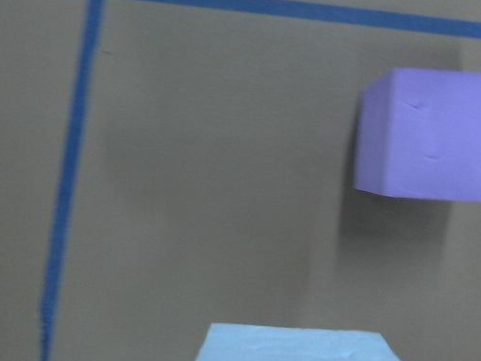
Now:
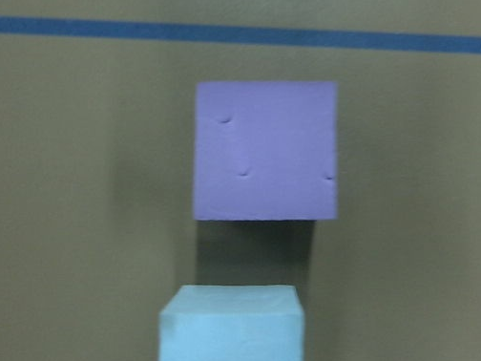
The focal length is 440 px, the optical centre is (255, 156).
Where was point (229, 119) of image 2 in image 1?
moved
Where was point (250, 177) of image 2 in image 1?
moved
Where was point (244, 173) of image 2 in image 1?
moved
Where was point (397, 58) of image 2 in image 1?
out of view
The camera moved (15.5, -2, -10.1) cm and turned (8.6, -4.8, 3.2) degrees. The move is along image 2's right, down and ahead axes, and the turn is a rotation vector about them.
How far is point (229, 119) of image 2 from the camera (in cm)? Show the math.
In image 1: it moved, so can't triangulate
Depth ≈ 21.2 cm
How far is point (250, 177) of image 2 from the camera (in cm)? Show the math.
In image 1: it moved, so can't triangulate
Depth ≈ 20.9 cm
